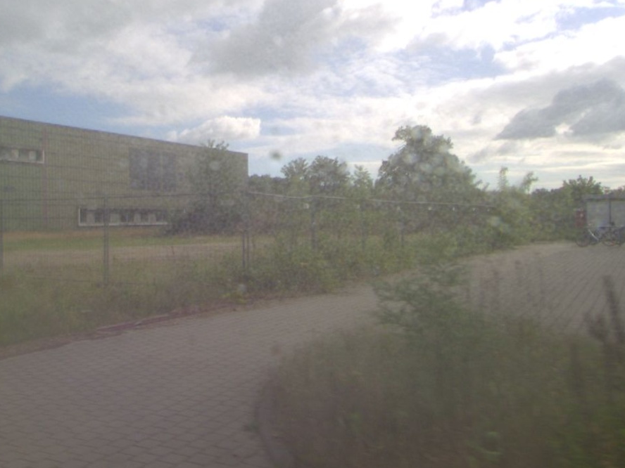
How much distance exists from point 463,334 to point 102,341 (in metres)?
4.92

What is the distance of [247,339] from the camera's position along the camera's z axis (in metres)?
8.35

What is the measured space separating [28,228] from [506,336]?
60.0 metres

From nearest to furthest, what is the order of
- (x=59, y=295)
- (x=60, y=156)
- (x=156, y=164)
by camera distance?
(x=59, y=295)
(x=60, y=156)
(x=156, y=164)

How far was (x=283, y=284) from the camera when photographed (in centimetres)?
1379

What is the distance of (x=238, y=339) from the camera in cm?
835

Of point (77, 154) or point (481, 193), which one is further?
point (481, 193)

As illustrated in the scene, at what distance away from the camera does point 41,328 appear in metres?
8.46

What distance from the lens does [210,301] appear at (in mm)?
11838

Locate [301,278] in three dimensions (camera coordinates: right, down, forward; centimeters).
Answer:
(-26, 92, 1492)

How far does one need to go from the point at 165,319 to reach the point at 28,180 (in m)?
54.6

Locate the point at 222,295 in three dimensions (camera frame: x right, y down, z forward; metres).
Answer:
(-1.61, 1.06, 12.29)

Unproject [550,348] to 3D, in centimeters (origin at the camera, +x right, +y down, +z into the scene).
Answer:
(182, 86, 571)

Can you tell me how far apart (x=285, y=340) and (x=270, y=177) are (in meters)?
59.5

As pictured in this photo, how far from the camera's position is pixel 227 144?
59.7 m

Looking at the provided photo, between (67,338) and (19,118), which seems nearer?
(67,338)

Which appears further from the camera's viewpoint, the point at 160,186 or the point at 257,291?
the point at 160,186

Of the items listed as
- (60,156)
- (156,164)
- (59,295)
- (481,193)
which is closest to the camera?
(59,295)

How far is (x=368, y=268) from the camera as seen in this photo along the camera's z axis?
17.8m

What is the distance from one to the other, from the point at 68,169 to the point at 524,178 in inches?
1754

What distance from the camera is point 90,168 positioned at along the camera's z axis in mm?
66559

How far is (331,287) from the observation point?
550 inches

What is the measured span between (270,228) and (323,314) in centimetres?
4802
